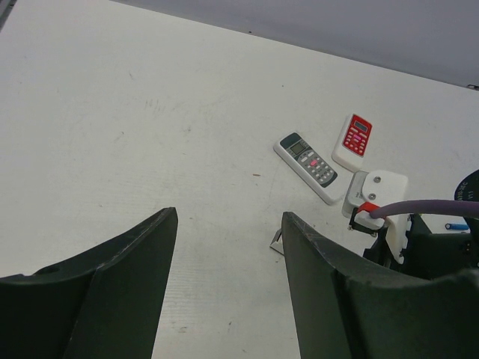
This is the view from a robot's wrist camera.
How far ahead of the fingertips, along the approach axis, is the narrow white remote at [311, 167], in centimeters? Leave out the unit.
23.0

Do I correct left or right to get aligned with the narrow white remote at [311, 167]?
right

